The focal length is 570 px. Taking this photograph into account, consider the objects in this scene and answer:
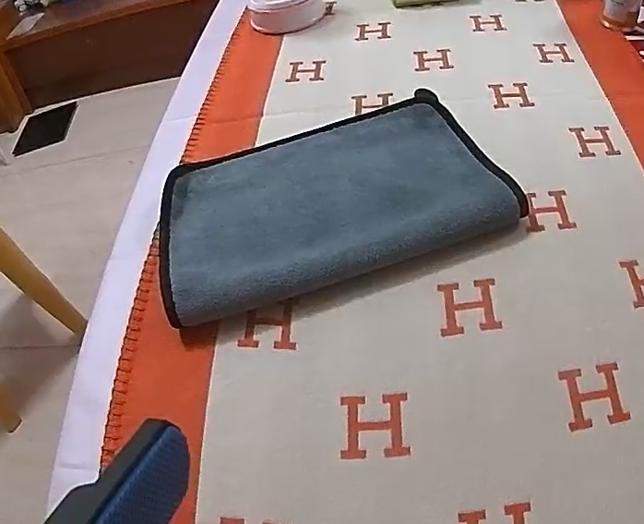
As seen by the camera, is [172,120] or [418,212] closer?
[418,212]

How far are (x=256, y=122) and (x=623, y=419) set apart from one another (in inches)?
17.79

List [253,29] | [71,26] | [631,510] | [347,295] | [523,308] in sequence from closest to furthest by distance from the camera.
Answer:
[631,510]
[523,308]
[347,295]
[253,29]
[71,26]

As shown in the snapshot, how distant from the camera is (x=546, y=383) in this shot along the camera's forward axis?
353 mm

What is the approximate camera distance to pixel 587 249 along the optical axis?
41.7 cm

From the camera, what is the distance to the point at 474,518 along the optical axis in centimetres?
30.6

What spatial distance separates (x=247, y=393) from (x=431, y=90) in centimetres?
37.6

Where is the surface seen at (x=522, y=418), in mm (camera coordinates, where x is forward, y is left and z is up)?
(341, -127, -102)

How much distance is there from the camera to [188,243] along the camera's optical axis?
0.468m

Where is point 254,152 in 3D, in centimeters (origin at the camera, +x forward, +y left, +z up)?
(54.3, 6.7, 10.5)

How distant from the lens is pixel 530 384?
0.355 metres

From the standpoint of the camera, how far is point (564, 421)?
0.333 m

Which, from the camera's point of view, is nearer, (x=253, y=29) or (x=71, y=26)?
(x=253, y=29)

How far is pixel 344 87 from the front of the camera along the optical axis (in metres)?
0.610

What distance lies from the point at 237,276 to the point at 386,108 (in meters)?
0.238

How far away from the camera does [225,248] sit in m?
0.458

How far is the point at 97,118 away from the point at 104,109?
0.055m

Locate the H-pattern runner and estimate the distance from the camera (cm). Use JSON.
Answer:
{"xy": [471, 471], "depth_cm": 32.5}
